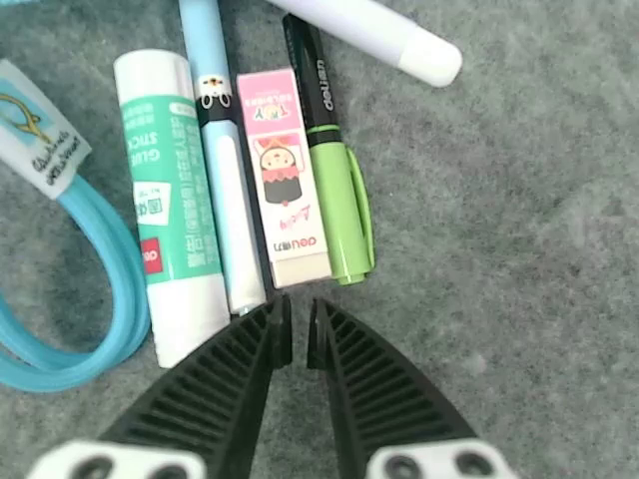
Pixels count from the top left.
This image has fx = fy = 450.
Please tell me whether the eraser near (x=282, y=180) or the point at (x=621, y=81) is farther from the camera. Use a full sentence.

Out of the eraser near (x=282, y=180) and the point at (x=621, y=81), the one further from the camera is the point at (x=621, y=81).

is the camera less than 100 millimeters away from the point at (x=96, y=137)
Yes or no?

No

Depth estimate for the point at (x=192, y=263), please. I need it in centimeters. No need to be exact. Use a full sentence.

The camera sees the point at (x=192, y=263) at a depth of 11 centimeters.

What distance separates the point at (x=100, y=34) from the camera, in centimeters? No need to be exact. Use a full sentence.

The z-distance from the camera to the point at (x=100, y=34) is 13 centimeters.

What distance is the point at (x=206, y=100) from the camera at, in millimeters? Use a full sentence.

The distance from the camera to the point at (x=206, y=100) is 124 millimeters.

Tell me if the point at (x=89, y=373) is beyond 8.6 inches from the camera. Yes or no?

No

